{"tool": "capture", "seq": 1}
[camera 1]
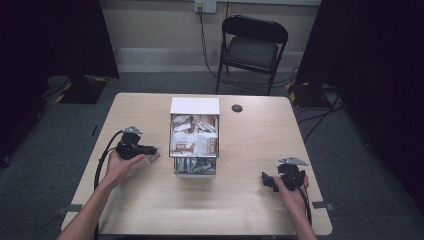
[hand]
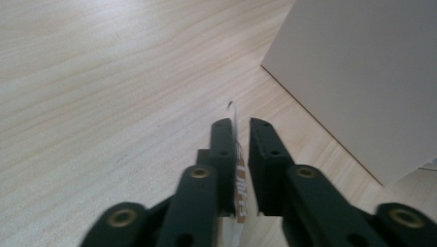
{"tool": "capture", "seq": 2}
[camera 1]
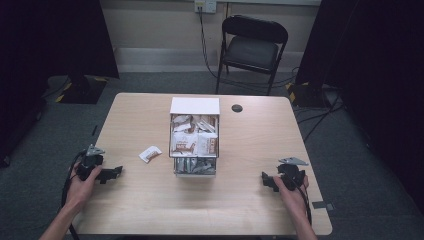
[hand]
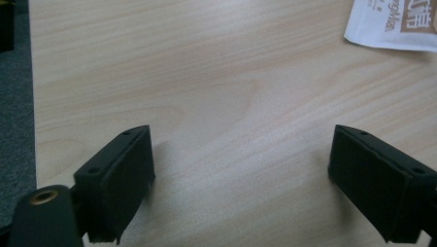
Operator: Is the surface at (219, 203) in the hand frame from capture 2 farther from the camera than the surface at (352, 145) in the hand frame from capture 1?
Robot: no
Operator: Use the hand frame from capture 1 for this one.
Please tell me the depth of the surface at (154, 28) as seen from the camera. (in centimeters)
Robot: 17.7 centimetres
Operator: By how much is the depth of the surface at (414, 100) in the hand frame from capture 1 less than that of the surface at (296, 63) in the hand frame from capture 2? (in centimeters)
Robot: 2.6 centimetres
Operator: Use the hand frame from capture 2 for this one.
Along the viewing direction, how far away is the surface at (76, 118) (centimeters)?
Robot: 12.6 centimetres
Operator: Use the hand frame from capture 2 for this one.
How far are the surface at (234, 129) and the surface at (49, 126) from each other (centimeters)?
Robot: 10.3 centimetres
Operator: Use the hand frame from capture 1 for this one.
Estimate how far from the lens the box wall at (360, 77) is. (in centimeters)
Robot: 12.7 centimetres
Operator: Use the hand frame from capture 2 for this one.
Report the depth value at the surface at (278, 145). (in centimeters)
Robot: 12.3 centimetres
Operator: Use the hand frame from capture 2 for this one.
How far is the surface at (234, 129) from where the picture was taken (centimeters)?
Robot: 12.6 centimetres
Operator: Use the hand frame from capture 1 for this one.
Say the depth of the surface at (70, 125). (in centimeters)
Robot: 13.0 centimetres
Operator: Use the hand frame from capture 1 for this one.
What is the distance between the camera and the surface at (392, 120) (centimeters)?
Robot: 12.7 centimetres
